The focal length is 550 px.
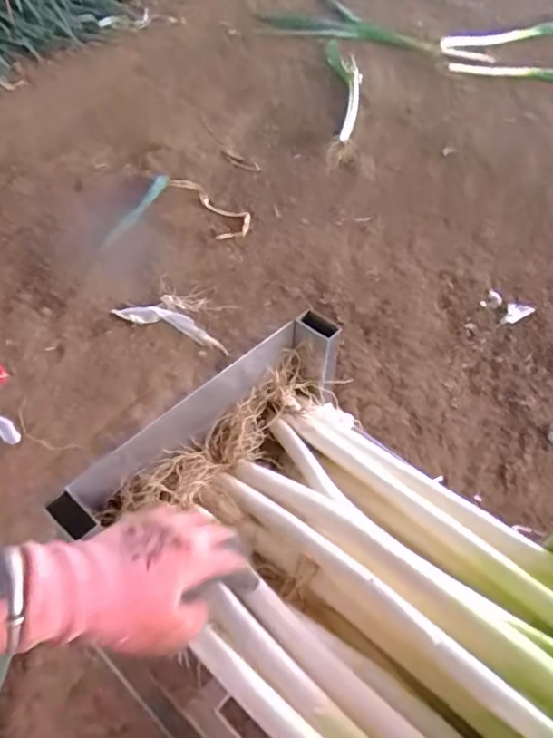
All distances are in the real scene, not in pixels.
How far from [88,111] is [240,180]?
0.502 metres

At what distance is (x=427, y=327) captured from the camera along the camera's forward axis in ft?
3.273

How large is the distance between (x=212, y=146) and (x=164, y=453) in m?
0.988

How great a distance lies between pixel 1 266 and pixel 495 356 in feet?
3.058

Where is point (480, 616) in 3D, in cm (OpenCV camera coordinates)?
(14.4, 17.4, 38.8)

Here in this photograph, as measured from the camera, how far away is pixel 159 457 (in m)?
0.467

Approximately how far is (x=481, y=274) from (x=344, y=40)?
0.943 metres

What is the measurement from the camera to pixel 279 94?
147.6 centimetres

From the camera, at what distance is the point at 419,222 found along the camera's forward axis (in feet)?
3.901

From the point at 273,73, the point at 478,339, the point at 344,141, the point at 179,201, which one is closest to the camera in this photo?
the point at 478,339

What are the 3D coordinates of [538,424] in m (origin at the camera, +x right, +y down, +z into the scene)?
(0.421, 0.089, 0.884)

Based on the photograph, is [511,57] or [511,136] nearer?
[511,136]

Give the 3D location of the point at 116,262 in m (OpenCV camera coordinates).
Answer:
(-0.306, -0.203, 1.053)

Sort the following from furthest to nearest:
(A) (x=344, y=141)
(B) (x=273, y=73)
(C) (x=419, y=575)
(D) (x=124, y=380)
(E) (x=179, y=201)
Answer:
(B) (x=273, y=73) → (A) (x=344, y=141) → (E) (x=179, y=201) → (D) (x=124, y=380) → (C) (x=419, y=575)

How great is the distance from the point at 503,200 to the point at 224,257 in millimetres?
643

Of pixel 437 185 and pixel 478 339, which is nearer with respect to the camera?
pixel 478 339

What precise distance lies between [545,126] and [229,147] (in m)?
0.808

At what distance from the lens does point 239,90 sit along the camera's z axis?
4.758 ft

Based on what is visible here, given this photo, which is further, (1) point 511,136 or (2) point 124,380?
(1) point 511,136

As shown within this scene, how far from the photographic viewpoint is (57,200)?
1124 mm

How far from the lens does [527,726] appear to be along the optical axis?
32.6 cm

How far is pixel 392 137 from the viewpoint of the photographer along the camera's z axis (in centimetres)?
138.9

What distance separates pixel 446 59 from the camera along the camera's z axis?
5.347 ft
